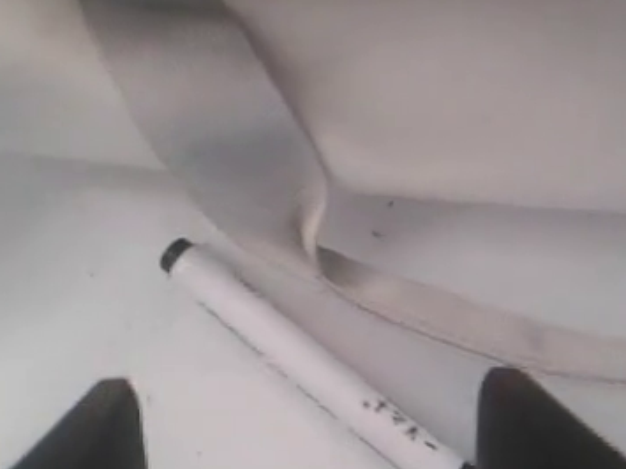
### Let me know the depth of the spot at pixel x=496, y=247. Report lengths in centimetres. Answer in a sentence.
The spot at pixel x=496, y=247 has a depth from the camera of 25.3 centimetres.

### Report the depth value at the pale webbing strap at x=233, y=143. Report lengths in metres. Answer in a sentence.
Looking through the camera, the pale webbing strap at x=233, y=143 is about 0.238 metres away.

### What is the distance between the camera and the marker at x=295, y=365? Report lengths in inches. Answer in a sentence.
The depth of the marker at x=295, y=365 is 9.9 inches.

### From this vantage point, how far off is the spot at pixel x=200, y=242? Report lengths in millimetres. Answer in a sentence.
From the viewpoint of this photo, the spot at pixel x=200, y=242 is 272 millimetres away.

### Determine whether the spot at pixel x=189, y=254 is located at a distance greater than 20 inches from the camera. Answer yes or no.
No.

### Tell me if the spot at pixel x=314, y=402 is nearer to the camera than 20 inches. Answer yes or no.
Yes.

